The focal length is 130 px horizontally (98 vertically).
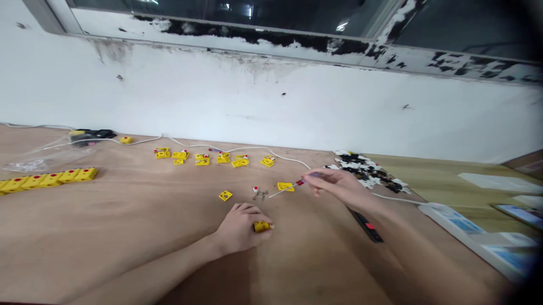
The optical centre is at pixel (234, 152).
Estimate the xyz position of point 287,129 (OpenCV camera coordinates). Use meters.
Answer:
(0.236, -0.137, 0.597)

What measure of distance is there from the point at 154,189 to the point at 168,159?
0.531 feet

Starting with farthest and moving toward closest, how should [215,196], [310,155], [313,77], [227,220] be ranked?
[310,155] → [313,77] → [215,196] → [227,220]

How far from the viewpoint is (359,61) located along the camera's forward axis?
430mm

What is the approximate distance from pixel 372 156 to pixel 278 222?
2.407ft

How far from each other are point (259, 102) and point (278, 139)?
0.768ft

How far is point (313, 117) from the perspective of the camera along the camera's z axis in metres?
0.56

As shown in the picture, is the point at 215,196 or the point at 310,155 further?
the point at 310,155

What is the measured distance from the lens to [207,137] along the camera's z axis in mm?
637

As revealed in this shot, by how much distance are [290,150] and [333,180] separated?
0.39 metres

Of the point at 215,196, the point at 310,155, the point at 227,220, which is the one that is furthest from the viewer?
the point at 310,155

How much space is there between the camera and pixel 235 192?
0.41 meters

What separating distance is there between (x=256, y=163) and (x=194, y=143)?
1.008ft

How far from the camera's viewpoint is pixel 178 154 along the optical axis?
1.725ft

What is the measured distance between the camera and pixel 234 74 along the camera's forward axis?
43.7cm

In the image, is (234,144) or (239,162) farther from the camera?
(234,144)

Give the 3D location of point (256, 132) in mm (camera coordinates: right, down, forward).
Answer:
(98, -122, 609)

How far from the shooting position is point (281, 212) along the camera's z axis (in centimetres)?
37.0

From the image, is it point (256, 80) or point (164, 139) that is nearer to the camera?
point (256, 80)

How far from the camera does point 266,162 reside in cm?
53.4

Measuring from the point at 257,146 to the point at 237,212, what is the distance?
0.41 m

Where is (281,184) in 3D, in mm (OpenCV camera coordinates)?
(157, 142, 450)

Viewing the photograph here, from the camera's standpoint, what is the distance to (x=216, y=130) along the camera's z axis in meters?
0.61
